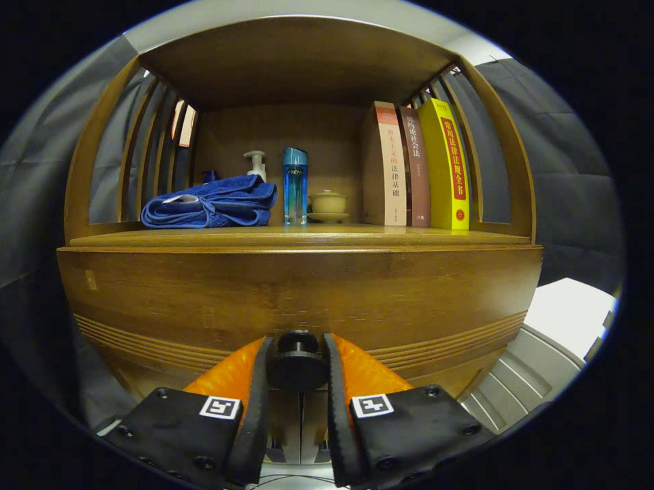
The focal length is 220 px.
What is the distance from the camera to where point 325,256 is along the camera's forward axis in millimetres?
154

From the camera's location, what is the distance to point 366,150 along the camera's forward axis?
45.9 centimetres

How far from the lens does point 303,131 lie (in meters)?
0.501

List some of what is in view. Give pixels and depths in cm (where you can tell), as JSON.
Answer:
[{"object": "brown wooden cabinet", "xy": [90, 171]}, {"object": "wooden bench", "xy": [290, 237], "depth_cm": 15.5}, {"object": "tall blue bottle", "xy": [296, 185], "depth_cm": 46.2}, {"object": "saucer", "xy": [330, 217], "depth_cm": 45.0}, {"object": "round black knob", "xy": [297, 367]}, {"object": "folded blue towel", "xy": [208, 202], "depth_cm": 24.1}]

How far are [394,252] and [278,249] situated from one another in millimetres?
84

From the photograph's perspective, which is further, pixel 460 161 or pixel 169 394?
pixel 460 161

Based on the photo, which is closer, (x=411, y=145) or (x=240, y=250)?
(x=240, y=250)

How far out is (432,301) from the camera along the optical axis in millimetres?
167

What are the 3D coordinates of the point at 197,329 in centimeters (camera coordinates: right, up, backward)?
(-10.2, -7.8, -14.5)

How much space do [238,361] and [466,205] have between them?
1.260 ft

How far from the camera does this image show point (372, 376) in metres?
0.092

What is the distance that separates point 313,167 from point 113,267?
0.482 metres

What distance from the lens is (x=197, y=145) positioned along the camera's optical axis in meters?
0.461

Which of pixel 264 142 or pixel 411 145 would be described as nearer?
pixel 411 145

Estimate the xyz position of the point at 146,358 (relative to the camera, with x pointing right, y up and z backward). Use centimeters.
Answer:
(-17.3, -12.8, -13.5)

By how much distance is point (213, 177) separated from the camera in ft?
1.472

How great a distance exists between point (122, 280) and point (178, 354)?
3.64 inches

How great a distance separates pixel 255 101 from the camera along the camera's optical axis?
1.482ft
